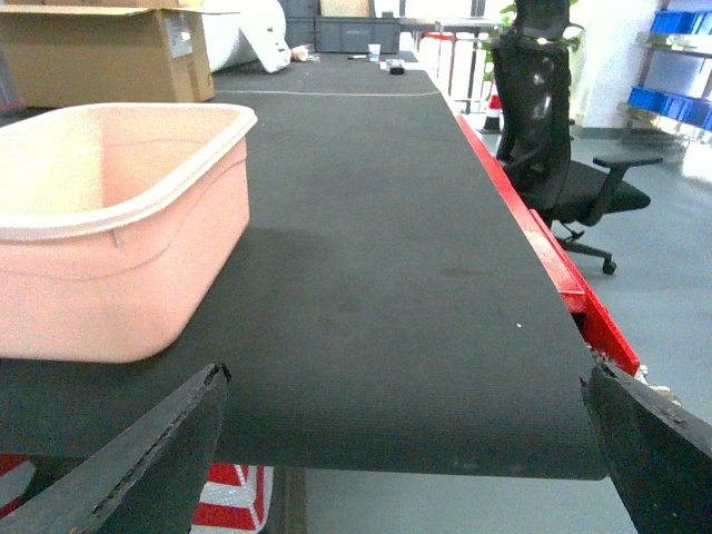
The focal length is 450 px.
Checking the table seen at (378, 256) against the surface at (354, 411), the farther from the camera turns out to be the table seen at (378, 256).
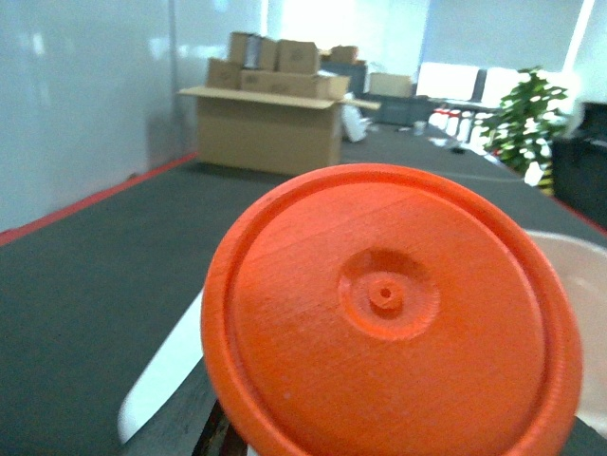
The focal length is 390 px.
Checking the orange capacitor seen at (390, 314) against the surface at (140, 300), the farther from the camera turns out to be the surface at (140, 300).
